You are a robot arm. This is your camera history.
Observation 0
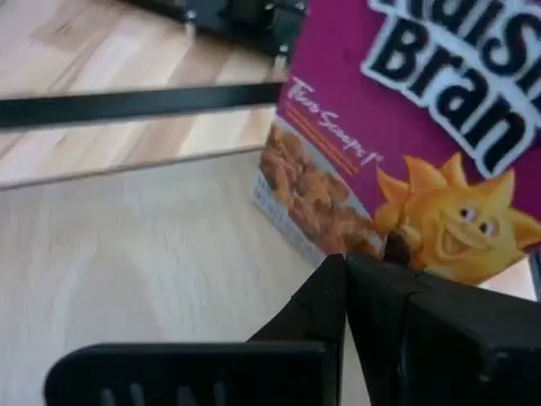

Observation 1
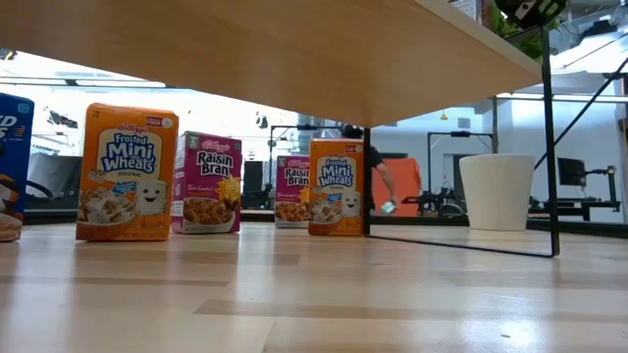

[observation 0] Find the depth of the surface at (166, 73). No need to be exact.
0.39 metres

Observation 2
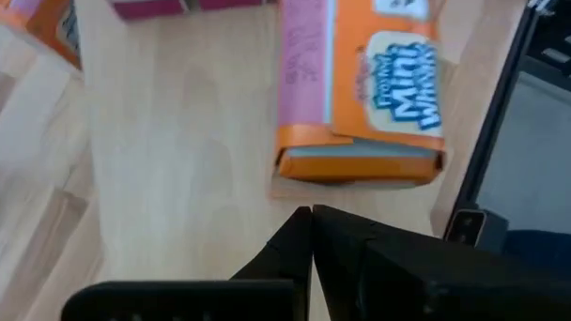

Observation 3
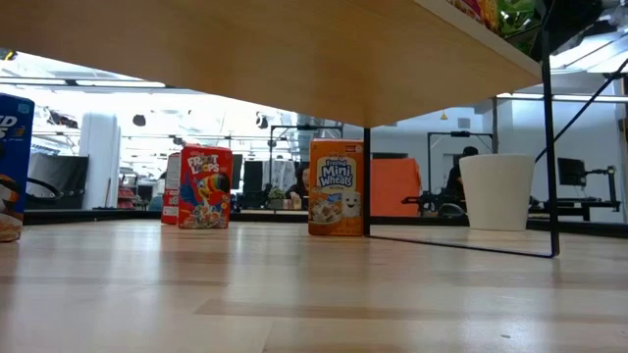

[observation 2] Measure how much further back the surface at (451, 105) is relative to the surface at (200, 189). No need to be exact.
0.18 metres

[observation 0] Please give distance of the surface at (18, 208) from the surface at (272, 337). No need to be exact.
0.28 metres

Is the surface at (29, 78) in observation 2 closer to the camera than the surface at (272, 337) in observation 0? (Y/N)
N

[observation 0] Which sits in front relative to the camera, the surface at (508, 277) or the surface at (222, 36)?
The surface at (508, 277)

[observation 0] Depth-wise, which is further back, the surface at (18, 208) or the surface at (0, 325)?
The surface at (18, 208)

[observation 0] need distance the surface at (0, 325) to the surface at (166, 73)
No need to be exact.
0.27 metres

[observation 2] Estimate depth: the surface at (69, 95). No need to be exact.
0.33 metres

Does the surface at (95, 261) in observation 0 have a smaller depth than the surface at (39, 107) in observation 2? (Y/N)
Y

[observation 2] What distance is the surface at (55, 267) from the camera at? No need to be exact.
0.30 metres

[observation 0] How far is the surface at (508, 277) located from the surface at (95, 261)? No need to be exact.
0.37 metres

